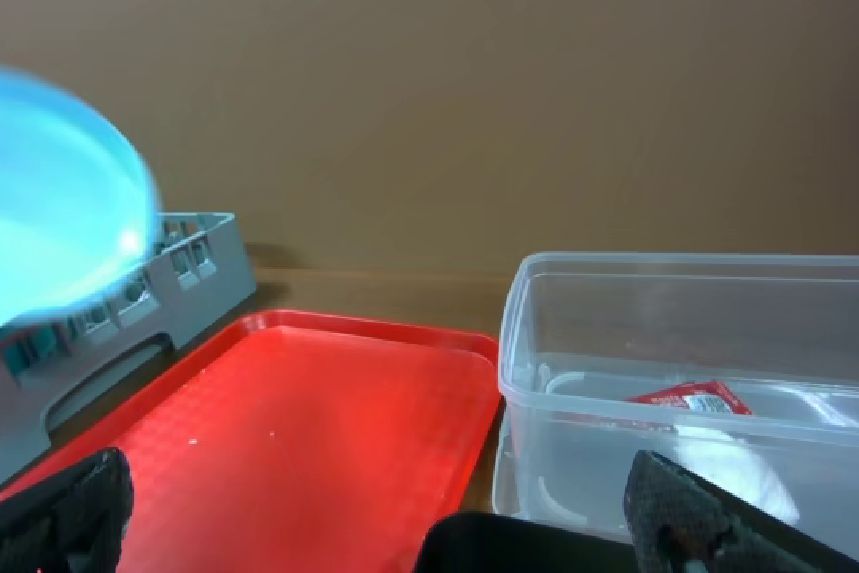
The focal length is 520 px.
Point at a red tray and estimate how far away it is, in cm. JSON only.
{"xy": [299, 440], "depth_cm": 38.7}
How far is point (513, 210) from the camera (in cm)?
58.1
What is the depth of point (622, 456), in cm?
24.4
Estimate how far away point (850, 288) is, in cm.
33.1
